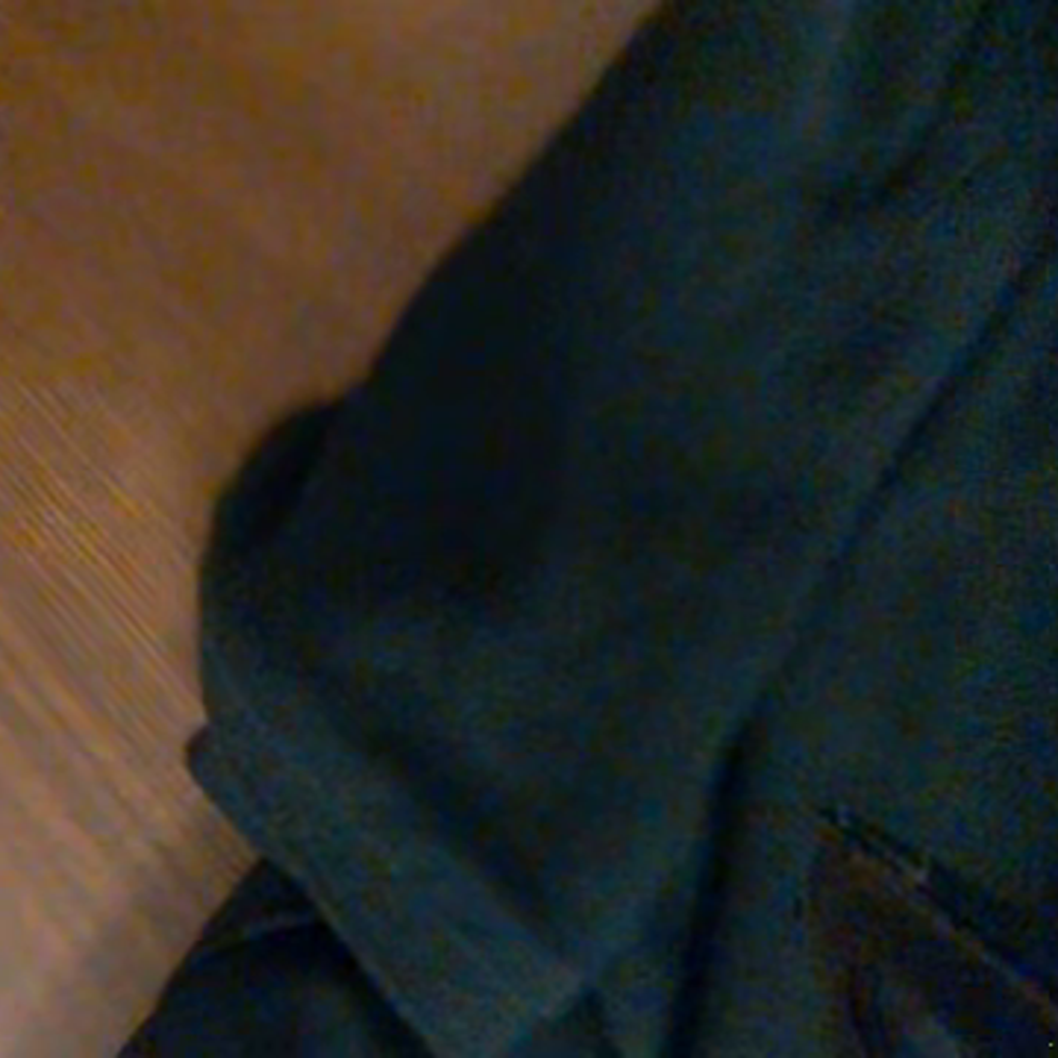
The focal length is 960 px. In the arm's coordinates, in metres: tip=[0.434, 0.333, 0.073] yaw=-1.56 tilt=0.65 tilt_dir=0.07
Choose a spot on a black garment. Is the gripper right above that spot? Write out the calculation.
Black garment: at (774, 586)
Going straight down, the gripper lands at: (406, 804)
Error right in the image ≈ 0.068 m
Error up in the image ≈ 0.039 m
Image right, in the arm's axes = (cos(yaw), sin(yaw)) = (cos(-1.56), sin(-1.56)) = (0.011, -1.000)
Image up, in the arm's axes = (-sin(yaw), cos(yaw)) = (1.000, 0.011)
Move = error right × image right + error up × image up = 0.068 × (0.011, -1.000) + 0.039 × (1.000, 0.011) = (0.040, -0.068) m
Goal = tip + move = (0.434, 0.333) + (0.040, -0.068) = (0.474, 0.265) m
Distance to move = √(0.040² + (-0.068)²) = 0.079 m
Lined up (within 0.02 m)? 0.079 ≥ 0.02, so no
